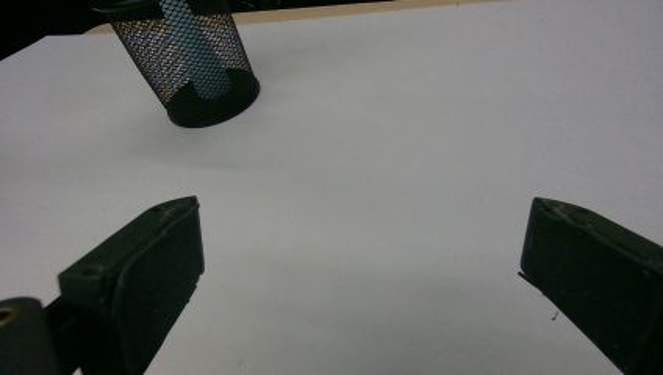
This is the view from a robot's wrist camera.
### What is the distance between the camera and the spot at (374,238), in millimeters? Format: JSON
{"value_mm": 175}

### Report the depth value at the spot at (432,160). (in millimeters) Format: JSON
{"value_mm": 207}

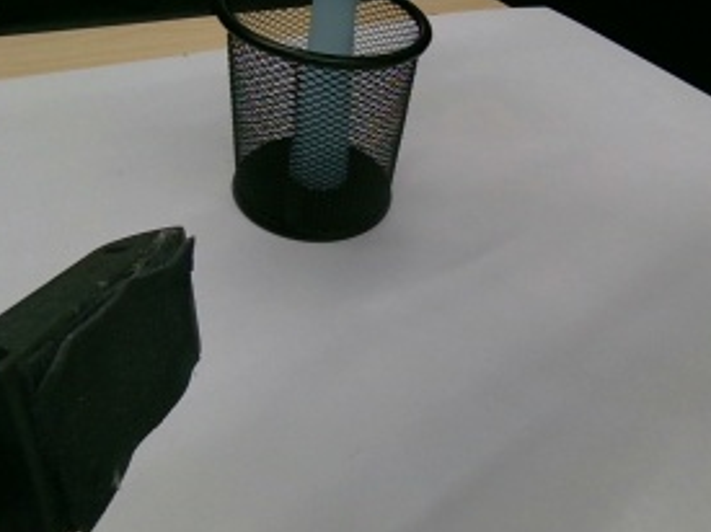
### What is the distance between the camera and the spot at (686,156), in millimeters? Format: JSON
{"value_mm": 390}

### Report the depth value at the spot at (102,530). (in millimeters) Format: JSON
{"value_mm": 183}

